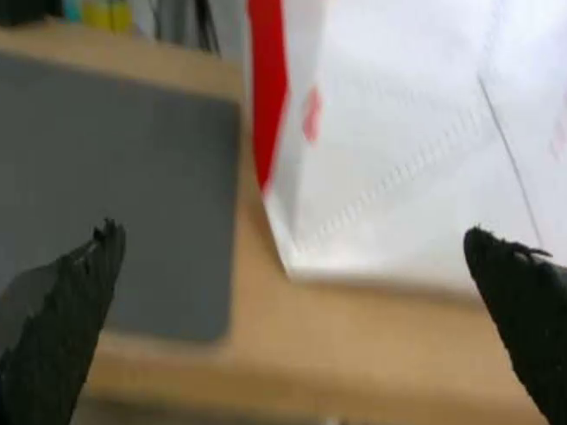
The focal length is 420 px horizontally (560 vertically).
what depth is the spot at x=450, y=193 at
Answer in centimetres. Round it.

Approx. 25 cm.

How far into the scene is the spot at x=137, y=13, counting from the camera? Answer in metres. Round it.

Approx. 1.78 m.

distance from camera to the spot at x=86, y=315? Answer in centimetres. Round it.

Approx. 10 cm.

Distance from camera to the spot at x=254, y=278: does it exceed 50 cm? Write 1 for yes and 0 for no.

0

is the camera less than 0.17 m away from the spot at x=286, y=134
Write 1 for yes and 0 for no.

0

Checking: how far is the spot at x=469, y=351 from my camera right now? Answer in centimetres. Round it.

Approx. 25 cm.

